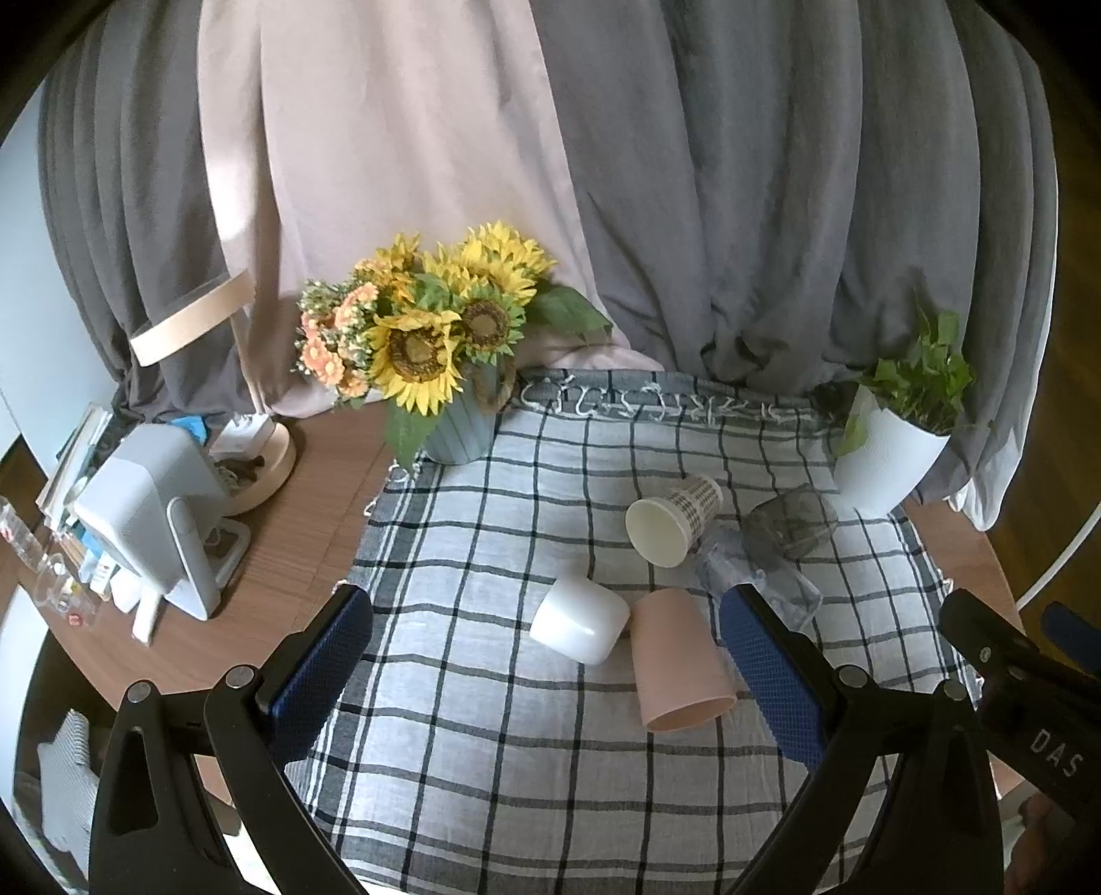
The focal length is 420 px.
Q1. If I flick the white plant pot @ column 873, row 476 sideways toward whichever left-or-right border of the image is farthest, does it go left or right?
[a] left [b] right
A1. a

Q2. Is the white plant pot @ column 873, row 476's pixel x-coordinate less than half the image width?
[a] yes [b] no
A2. b

